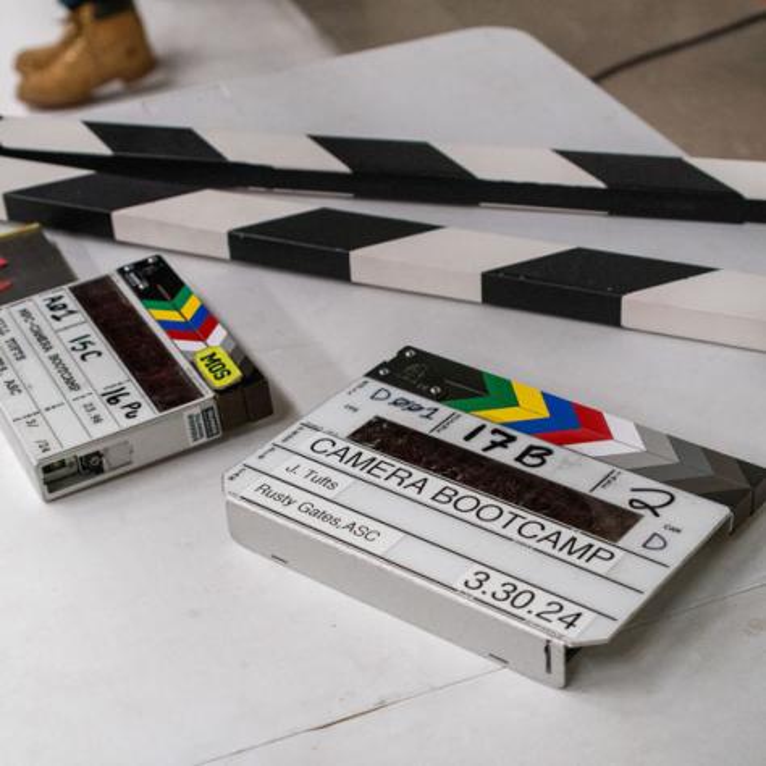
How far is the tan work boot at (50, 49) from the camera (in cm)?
296.4
